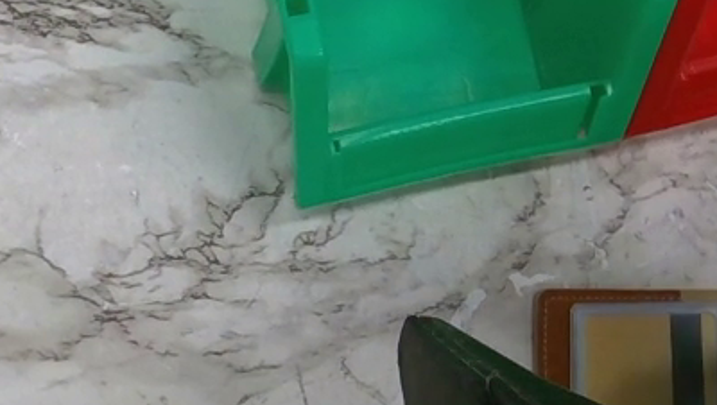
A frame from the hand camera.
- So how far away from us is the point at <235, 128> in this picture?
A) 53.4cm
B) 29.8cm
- B
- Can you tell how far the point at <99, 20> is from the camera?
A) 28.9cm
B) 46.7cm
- A
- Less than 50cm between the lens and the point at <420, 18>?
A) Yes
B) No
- A
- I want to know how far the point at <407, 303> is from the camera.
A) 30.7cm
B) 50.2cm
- A
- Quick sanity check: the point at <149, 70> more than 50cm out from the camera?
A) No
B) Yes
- A
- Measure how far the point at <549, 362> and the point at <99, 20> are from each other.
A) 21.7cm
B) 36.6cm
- A
